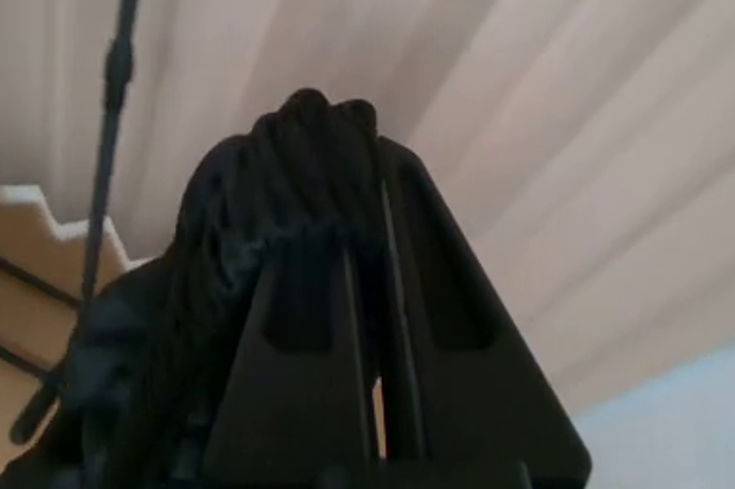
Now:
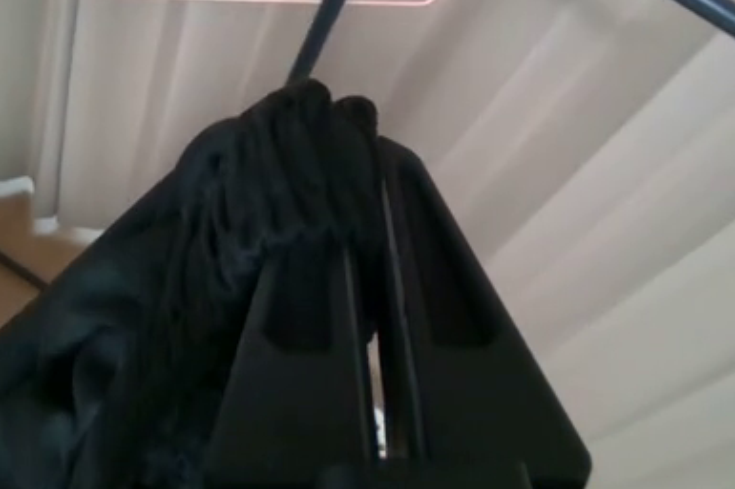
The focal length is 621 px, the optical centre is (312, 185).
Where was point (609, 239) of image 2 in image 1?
[491, 131]
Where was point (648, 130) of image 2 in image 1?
[506, 13]
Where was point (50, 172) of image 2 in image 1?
out of view
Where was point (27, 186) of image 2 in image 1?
out of view
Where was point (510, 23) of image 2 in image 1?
out of view
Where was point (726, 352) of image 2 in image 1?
[614, 233]
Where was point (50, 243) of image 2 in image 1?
out of view
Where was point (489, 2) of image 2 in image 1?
out of view
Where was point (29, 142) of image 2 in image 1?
out of view
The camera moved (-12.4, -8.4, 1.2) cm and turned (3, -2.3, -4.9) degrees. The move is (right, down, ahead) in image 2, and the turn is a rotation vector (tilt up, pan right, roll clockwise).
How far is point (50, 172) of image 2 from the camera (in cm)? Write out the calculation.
Match in image 1: out of view, so can't triangulate
Depth by eye ≈ 130.6 cm
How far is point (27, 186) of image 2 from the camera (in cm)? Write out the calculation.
Match in image 1: out of view, so can't triangulate
Depth by eye ≈ 146.3 cm
